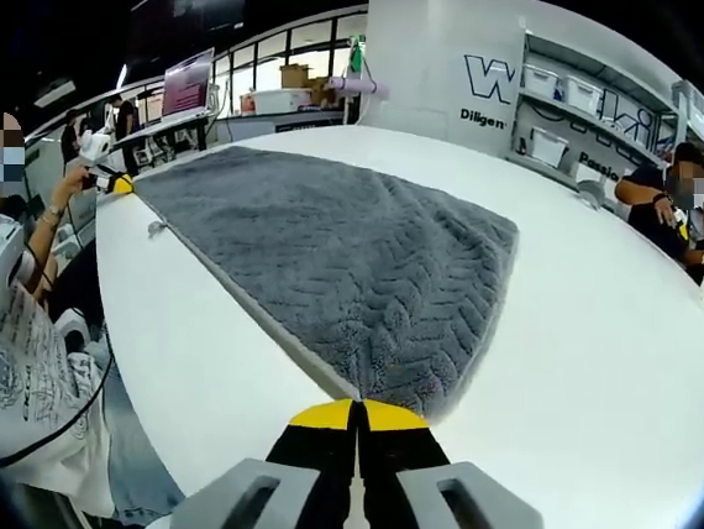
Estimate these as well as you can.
Report the depth difference of pixel (378,193) with respect to pixel (427,361).
A: 0.441 m
B: 0.208 m
B
In this picture, how far from the camera is pixel (520,362)?
A: 0.142 m
B: 0.232 m
A
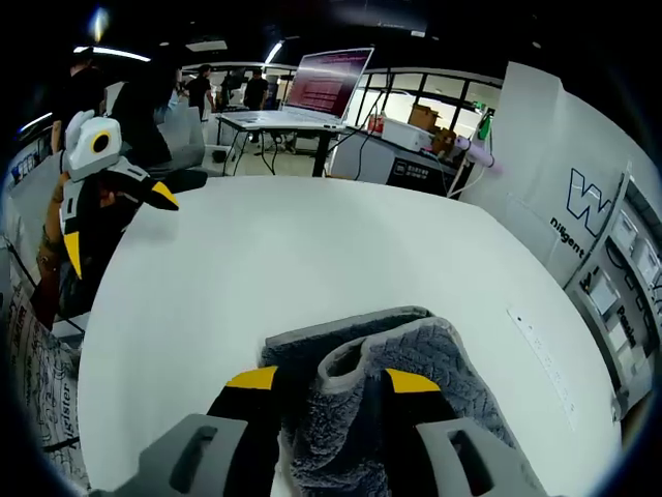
Report the depth difference of pixel (279,113) with respect to pixel (145,292).
A: 1.101 m
B: 0.633 m
C: 0.364 m
D: 1.917 m
C
In this picture, how far from the camera is pixel (180,157)?
A: 0.543 m
B: 2.138 m
C: 1.078 m
D: 4.243 m
C
